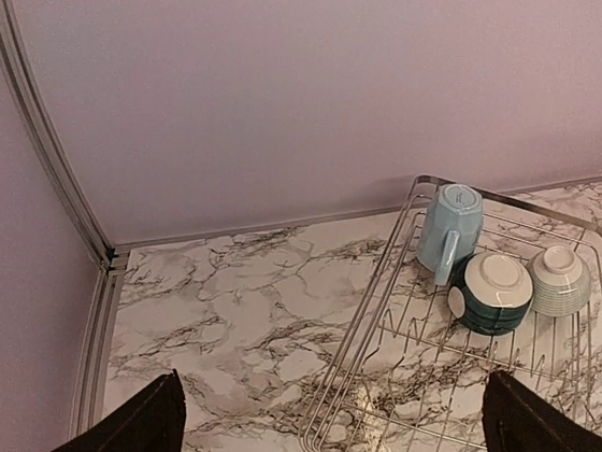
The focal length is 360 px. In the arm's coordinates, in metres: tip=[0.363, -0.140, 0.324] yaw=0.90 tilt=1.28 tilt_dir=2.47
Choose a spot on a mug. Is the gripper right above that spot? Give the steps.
Mug: pixel (449, 226)
Spot straight below the gripper: below the image
Error right in the image ≈ 0.145 m
Error up in the image ≈ 0.274 m
Image right, in the arm's axes = (cos(yaw), sin(yaw)) = (cos(0.90), sin(0.90)) = (0.622, 0.783)
Image up, in the arm's axes = (-sin(yaw), cos(yaw)) = (-0.783, 0.622)
Move = error right * image right + error up * image up = 0.145 * (0.622, 0.783) + 0.274 * (-0.783, 0.622) = (-0.124, 0.284) m
New position = tip + move = (0.363, -0.140) + (-0.124, 0.284) = (0.239, 0.144) m
Length of the move = sqrt((-0.124)^2 + 0.284^2) = 0.310 m
Lined up (within 0.02 m)? 0.310 >= 0.02, so no
